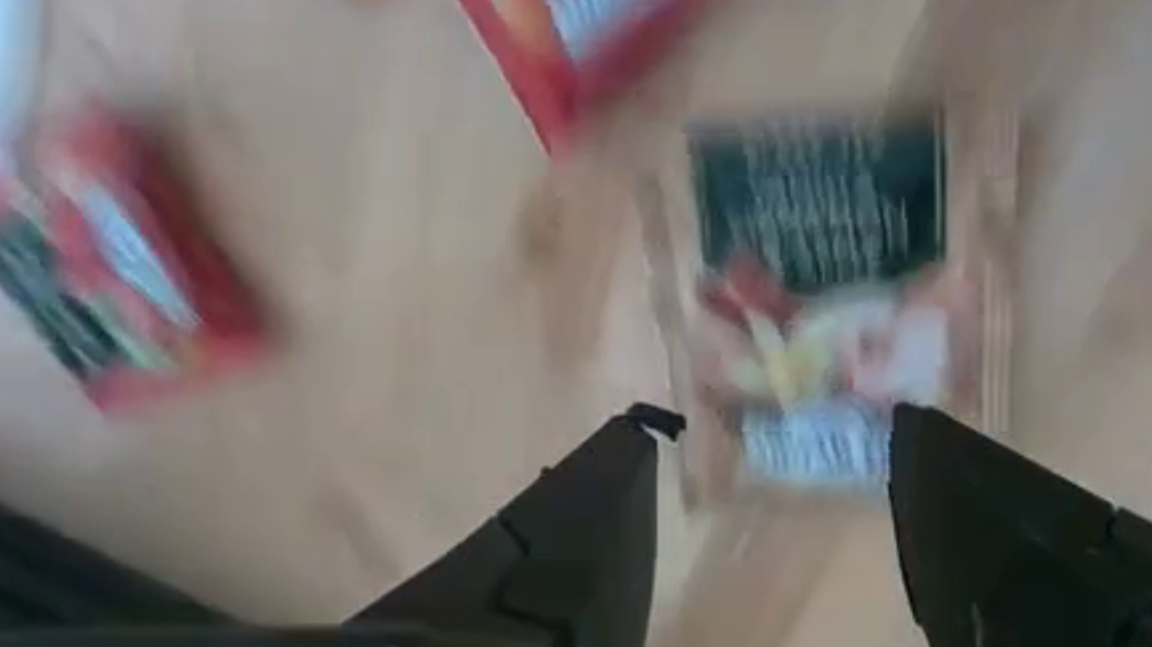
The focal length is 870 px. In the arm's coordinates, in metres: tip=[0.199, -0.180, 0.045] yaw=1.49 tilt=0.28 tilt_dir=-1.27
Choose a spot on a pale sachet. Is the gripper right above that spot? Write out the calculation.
Pale sachet: pixel (818, 326)
Spot straight below the gripper: (817, 264)
Error right in the picture ≈ 0.001 m
Error up in the picture ≈ -0.013 m
Picture right, in the arm's axes = (cos(yaw), sin(yaw)) = (cos(1.49), sin(1.49)) = (0.081, 0.997)
Picture up, in the arm's axes = (-sin(yaw), cos(yaw)) = (-0.997, 0.081)
Move = error right × picture right + error up × picture up = 0.001 × (0.081, 0.997) + (-0.013) × (-0.997, 0.081) = (0.013, 0.000) m
Target = tip + move = (0.199, -0.180) + (0.013, 0.000) = (0.212, -0.180) m
Length of the move = √(0.013² + 0.000²) = 0.013 m
Lined up (within 0.02 m)? 0.013 < 0.02, so yes
